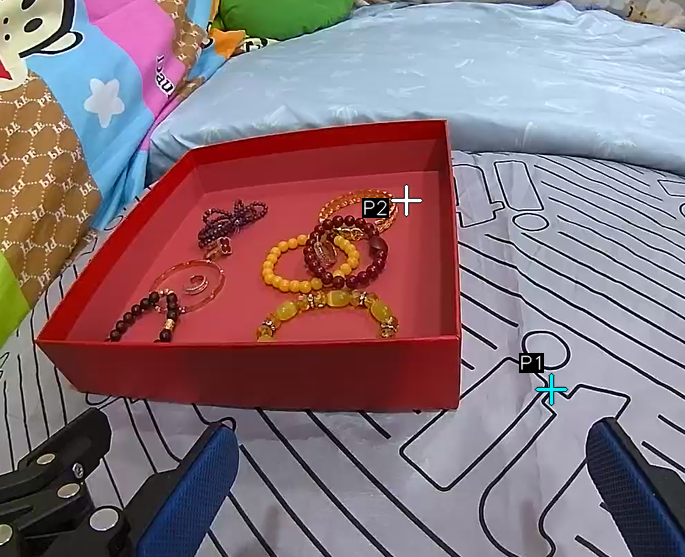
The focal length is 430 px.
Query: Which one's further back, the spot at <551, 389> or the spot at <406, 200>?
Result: The spot at <406, 200>, by depth.
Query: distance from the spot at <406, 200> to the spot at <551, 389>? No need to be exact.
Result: 19 centimeters
